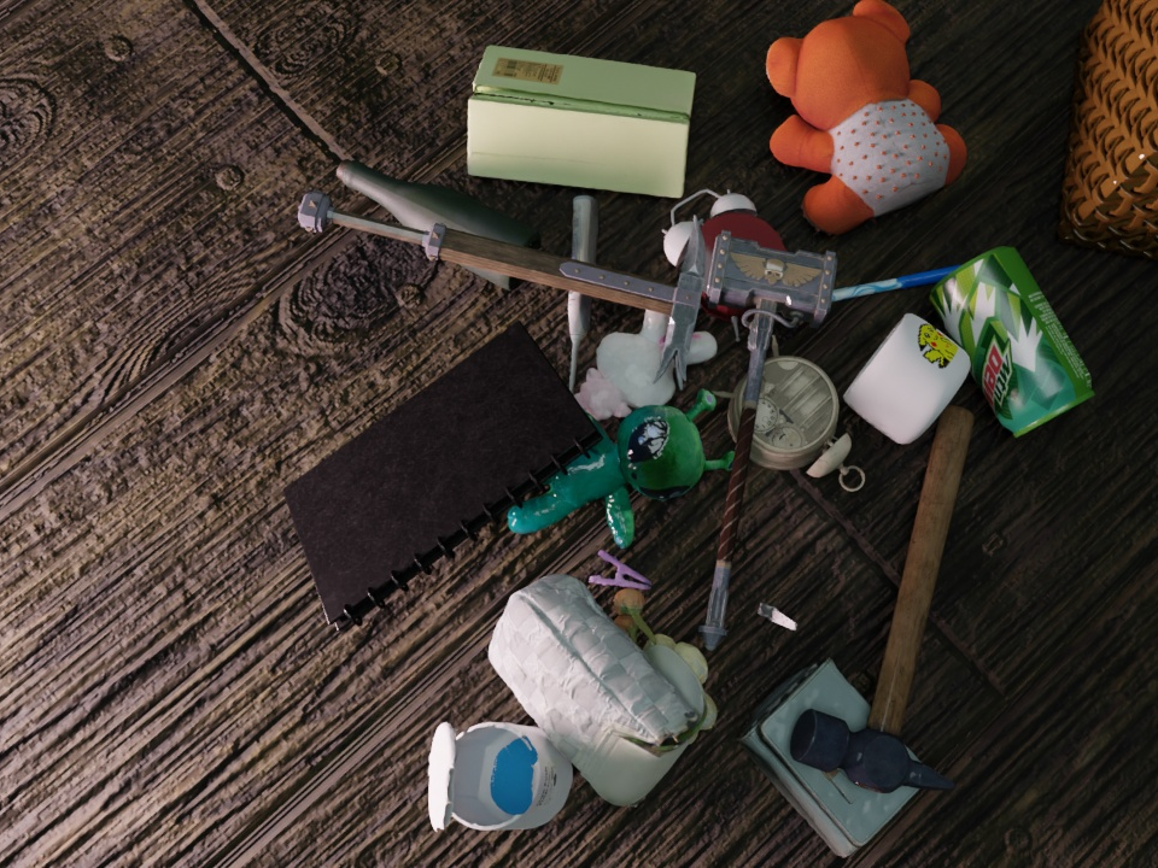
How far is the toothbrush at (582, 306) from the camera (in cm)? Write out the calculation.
Opposite edges: (584, 195), (572, 392)
Actual span across the line of sight: about 16.6 cm
Apparent span = sqrt((584 - 572)^2 + (392 - 195)^2) = 197 px
Focal length: about 1110 px
Depth = focal length * actual span / apparent span = 1110 * 16.6 / 197 = 93.5 cm
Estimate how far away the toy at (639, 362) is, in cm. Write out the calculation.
Opposite edges: (668, 320), (582, 407)
Actual span across the line of sight: about 10.2 cm
Apparent span = sqrt((668 - 582)^2 + (407 - 320)^2) = 122 px
Depth = focal length * actual span / apparent span = 1110 * 10.2 / 122 = 92.8 cm
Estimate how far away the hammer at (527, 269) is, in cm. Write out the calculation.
Opposite edges: (305, 195), (688, 356)
Actual span across the line of sight: about 32.7 cm
Apparent span = sqrt((688 - 305)^2 + (356 - 195)^2) = 415 px
Depth = focal length * actual span / apparent span = 1110 * 32.7 / 415 = 87.5 cm
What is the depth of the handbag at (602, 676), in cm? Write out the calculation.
Opposite edges: (510, 596), (681, 756)
Actual span across the line of sight: about 17.7 cm
Apparent span = sqrt((681 - 510)^2 + (756 - 596)^2) = 234 px
Depth = focal length * actual span / apparent span = 1110 * 17.7 / 234 = 84.0 cm
